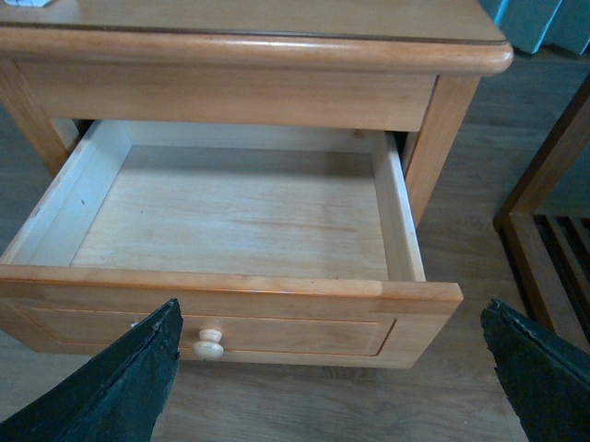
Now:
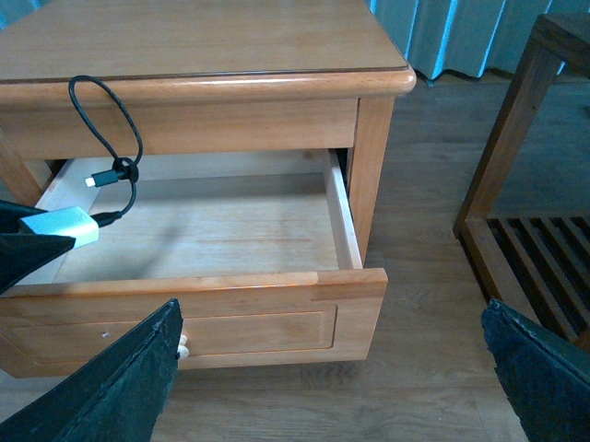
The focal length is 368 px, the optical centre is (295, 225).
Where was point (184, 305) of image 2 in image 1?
[224, 304]
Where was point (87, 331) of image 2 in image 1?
[114, 318]
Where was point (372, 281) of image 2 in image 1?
[445, 298]
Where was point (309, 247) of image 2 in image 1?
[354, 238]
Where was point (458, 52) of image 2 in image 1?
[514, 24]
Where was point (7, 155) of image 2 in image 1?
[32, 110]
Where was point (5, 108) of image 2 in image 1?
[30, 57]
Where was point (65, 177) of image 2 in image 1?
[93, 138]
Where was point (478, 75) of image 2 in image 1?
[533, 52]
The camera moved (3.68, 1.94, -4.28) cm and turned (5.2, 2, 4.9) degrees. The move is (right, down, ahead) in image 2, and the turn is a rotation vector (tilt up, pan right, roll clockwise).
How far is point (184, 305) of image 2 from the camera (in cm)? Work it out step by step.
Same point in image 1: (224, 304)
Lens distortion: small
With the camera's turn undone = (224, 304) rotated by (-5.2, -2, -4.9) degrees = (217, 347)
Disparity in y = 347 - 305 = 42 px
Pixels from centre = 347 - 225 = 122 px
Depth = (focal length * move down - pixels from centre * move ahead) / disparity = (368 * 1.94 - 122 * (-4.28)) / 42 = (713.92 - (-522.16)) / 42 = 1236.08 / 42 = 29.4 cm
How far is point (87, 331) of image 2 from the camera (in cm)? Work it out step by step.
Same point in image 1: (114, 318)
Lens distortion: small
With the camera's turn undone = (114, 318) rotated by (-5.2, -2, -4.9) degrees = (103, 373)
Disparity in y = 373 - 331 = 42 px
Pixels from centre = 373 - 225 = 148 px
Depth = (focal length * move down - pixels from centre * move ahead) / disparity = (368 * 1.94 - 148 * (-4.28)) / 42 = (713.92 - (-633.44)) / 42 = 1347.36 / 42 = 32.1 cm
